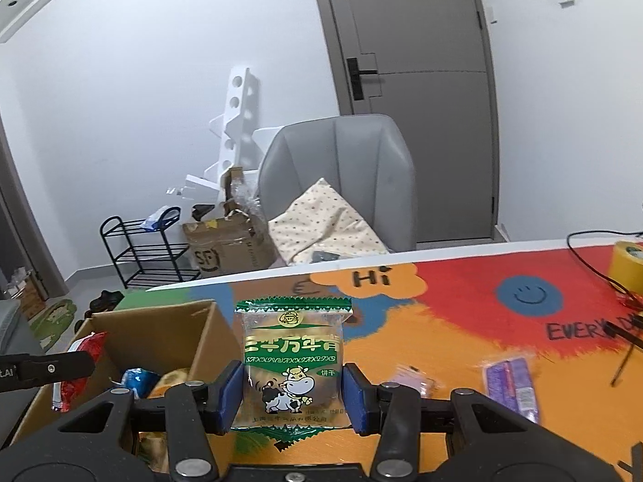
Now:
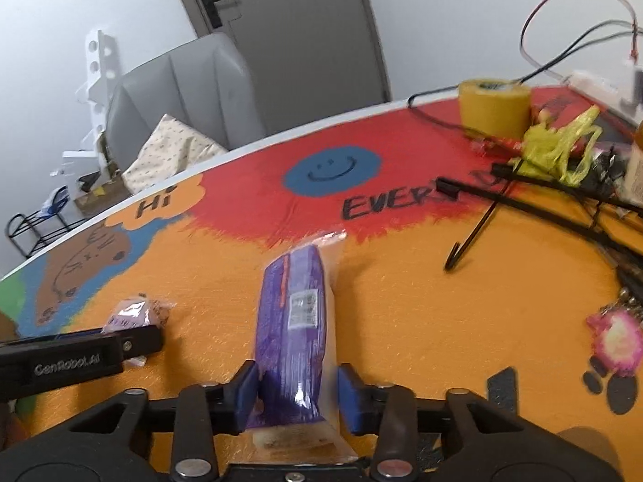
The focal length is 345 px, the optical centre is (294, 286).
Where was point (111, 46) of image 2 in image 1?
[254, 87]
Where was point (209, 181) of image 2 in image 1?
[426, 275]
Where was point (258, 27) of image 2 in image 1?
[394, 110]
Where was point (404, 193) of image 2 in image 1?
[582, 327]
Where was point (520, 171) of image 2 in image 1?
out of view
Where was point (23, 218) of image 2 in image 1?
[120, 222]
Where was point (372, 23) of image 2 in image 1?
[495, 129]
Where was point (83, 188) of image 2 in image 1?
[194, 215]
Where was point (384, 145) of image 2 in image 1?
[561, 283]
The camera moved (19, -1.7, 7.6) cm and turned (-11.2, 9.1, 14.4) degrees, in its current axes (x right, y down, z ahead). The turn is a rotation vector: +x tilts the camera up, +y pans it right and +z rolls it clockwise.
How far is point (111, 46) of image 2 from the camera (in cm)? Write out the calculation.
Match in image 1: (254, 87)
Lens distortion: too large to triangulate
Depth by eye ≈ 125.8 cm
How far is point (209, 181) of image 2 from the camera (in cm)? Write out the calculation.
Match in image 1: (426, 275)
Lens distortion: too large to triangulate
Depth by eye ≈ 38.4 cm
